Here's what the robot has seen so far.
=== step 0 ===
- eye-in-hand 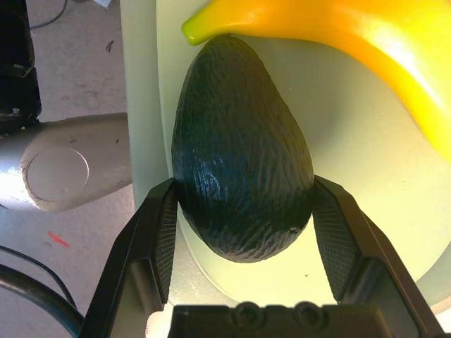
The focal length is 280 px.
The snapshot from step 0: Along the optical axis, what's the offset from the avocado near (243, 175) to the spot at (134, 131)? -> ~47 mm
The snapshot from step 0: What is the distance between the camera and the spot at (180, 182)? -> ~106 mm
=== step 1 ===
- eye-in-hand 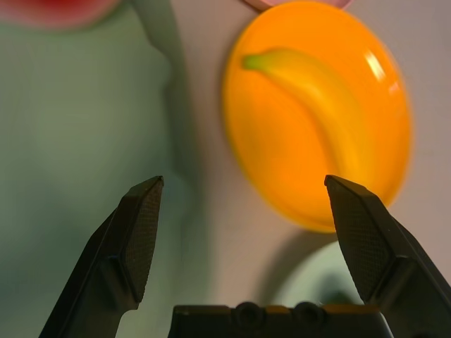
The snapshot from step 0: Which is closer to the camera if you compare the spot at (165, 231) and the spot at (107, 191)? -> the spot at (165, 231)
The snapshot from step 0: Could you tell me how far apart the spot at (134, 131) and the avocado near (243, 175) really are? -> ~73 mm
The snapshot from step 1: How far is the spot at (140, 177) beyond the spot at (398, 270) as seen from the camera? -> ~108 mm
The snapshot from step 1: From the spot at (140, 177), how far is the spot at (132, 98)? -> ~55 mm
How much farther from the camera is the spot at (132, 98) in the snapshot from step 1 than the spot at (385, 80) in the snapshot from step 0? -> 52 mm
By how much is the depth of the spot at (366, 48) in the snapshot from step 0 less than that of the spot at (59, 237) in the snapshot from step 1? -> 38 mm
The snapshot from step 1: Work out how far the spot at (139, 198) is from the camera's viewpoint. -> ~99 mm
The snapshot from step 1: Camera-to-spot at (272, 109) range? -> ~233 mm
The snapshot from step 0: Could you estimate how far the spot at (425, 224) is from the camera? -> ~160 mm
